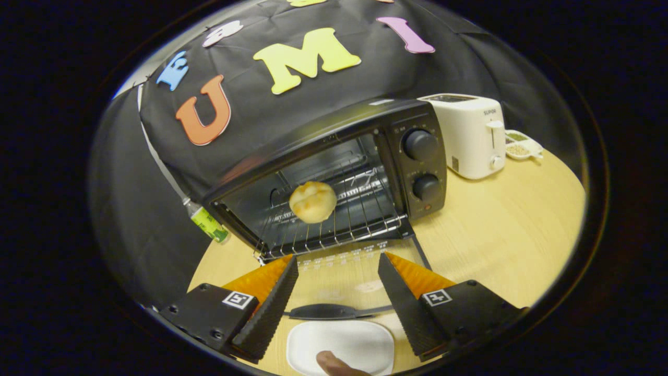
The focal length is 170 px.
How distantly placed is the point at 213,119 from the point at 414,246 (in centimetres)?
79.1

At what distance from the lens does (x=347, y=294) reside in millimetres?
192

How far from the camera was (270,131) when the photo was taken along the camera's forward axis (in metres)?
0.535

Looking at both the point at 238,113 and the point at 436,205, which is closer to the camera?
the point at 436,205

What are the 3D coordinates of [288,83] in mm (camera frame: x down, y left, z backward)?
(-446, 175, -458)

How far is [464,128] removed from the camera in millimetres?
189

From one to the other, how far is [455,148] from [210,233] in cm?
66.6

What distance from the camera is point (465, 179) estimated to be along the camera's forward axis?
26.8cm

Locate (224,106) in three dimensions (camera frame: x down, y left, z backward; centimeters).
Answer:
(-39.3, 44.2, -46.6)

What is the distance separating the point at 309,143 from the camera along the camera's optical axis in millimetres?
156

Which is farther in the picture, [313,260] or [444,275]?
[313,260]

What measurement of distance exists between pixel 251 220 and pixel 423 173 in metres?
0.271

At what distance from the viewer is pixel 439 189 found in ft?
0.588

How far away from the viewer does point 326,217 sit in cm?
23.2

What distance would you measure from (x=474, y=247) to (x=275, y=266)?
23.5 centimetres

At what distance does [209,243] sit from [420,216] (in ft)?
3.106

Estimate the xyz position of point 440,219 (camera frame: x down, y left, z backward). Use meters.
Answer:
(0.044, -0.159, -0.231)

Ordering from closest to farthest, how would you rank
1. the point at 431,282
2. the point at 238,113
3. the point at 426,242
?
1. the point at 431,282
2. the point at 426,242
3. the point at 238,113

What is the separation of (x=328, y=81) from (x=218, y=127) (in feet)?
1.522

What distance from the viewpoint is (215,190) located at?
188 millimetres

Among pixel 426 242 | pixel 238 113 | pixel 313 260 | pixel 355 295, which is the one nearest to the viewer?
pixel 355 295

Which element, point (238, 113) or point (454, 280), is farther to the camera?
point (238, 113)

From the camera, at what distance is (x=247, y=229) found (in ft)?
0.802
